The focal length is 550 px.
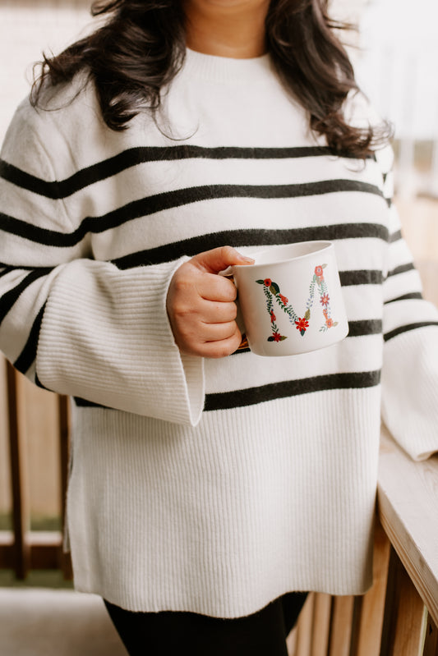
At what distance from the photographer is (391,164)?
2.76ft

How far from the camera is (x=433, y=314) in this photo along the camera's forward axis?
807mm

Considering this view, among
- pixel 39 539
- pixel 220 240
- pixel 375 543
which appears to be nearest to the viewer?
pixel 220 240

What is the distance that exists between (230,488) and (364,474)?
188 millimetres

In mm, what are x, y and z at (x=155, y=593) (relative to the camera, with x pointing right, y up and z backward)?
(-80, -336, -697)

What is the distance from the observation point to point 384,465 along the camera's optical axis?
0.77 metres

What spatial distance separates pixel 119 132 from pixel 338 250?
309mm

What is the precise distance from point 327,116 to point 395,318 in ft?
1.00

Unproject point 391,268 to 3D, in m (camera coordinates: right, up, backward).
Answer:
(0.26, 0.09, -0.83)

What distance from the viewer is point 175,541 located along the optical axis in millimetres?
691

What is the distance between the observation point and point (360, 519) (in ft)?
2.44

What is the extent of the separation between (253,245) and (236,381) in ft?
0.54

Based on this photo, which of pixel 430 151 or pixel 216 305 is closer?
pixel 216 305

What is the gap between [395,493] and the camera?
694 mm

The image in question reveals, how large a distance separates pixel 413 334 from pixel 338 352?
0.15 metres

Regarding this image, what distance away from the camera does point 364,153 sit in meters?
0.78

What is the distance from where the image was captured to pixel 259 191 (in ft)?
2.24

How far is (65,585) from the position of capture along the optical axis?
5.58 feet

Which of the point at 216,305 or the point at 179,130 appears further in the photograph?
the point at 179,130

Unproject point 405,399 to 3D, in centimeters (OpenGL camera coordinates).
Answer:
(27, -10, -80)

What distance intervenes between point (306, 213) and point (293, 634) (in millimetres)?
933

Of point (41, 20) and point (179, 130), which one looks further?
point (41, 20)

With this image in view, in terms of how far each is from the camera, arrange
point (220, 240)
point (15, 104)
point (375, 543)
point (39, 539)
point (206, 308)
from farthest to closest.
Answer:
point (15, 104)
point (39, 539)
point (375, 543)
point (220, 240)
point (206, 308)
